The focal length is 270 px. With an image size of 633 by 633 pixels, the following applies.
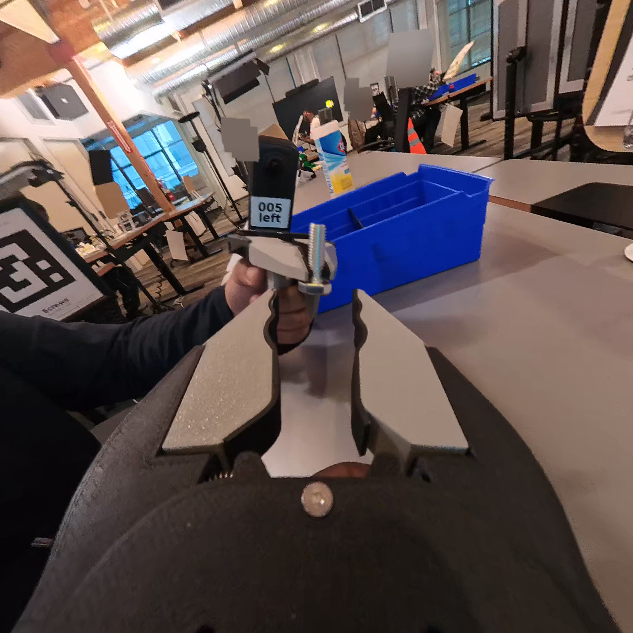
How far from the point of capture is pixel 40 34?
10.289 ft

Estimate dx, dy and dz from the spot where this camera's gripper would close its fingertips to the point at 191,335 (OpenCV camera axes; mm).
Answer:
(-156, 38, 180)

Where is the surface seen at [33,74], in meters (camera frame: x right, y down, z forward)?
(-3.721, -3.187, 3.496)

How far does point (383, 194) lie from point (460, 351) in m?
0.346

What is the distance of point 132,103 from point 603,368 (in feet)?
22.197

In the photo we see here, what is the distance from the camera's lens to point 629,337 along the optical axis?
0.211 m

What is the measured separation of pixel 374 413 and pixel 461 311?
274 millimetres

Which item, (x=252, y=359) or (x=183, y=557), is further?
(x=252, y=359)

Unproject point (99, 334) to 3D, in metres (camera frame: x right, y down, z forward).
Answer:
(-0.312, 0.026, 0.382)

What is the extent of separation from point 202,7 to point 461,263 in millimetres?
4994

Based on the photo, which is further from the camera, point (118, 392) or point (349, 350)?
point (118, 392)

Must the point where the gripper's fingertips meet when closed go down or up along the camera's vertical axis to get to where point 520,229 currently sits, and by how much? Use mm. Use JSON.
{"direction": "up", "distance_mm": 112}

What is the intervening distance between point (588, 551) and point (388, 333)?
0.163m

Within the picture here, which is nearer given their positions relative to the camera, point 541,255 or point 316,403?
point 316,403

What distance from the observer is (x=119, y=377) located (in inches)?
14.95

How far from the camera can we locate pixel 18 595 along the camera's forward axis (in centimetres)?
23.7

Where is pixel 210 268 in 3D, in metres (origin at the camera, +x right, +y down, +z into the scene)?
(-1.445, -0.658, 3.620)

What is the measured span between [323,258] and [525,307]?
0.802ft

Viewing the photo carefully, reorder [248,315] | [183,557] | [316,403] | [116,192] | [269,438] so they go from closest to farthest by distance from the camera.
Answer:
[183,557] → [269,438] → [248,315] → [316,403] → [116,192]

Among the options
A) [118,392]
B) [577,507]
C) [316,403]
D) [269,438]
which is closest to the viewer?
[269,438]

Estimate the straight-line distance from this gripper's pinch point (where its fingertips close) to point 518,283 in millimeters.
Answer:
275

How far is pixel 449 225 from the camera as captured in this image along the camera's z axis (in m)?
0.324

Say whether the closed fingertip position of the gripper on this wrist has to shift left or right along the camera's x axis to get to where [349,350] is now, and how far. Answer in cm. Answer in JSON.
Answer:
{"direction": "right", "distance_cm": 3.9}

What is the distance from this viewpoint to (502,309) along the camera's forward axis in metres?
0.280

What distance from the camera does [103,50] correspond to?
374.4 centimetres

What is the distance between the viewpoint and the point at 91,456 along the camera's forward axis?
0.344 metres

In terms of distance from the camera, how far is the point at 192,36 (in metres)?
4.353
